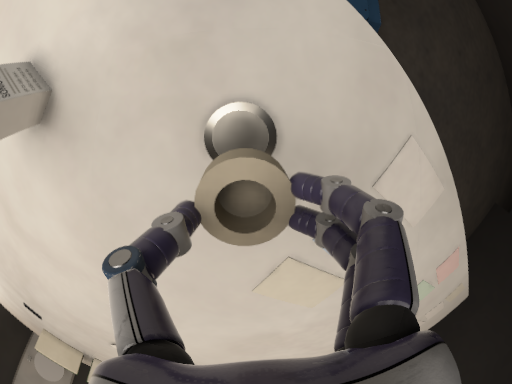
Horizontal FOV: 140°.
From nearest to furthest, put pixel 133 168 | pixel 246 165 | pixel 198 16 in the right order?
pixel 246 165 < pixel 198 16 < pixel 133 168

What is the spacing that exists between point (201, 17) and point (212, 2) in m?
0.02

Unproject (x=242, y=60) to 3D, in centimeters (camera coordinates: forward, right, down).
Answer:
(21.0, -1.6, -15.3)

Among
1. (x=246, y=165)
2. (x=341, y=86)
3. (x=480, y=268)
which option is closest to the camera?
(x=246, y=165)

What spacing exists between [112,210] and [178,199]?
12.8cm

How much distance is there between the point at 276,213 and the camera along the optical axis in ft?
0.40

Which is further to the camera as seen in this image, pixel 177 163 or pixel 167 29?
pixel 177 163

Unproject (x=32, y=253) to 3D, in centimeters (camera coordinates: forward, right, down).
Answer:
(34.3, -66.2, 18.2)

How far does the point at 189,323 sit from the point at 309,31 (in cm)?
65.9

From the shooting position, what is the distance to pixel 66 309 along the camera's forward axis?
0.49 metres

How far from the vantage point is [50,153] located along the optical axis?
23.2 centimetres

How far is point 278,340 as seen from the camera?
548 millimetres

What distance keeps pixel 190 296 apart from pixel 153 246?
39.0 cm

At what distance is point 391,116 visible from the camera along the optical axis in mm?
247

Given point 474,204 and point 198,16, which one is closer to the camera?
point 198,16

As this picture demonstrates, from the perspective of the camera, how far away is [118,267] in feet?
0.22

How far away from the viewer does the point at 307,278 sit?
38.8 cm

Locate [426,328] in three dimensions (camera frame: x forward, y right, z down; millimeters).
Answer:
(867, 1165, 932)

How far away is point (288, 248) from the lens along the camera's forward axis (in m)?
0.35

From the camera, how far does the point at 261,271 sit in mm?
371

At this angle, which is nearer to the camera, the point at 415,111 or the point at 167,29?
the point at 167,29

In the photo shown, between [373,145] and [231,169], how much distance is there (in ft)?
0.82

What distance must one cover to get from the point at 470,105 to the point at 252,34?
1.86m
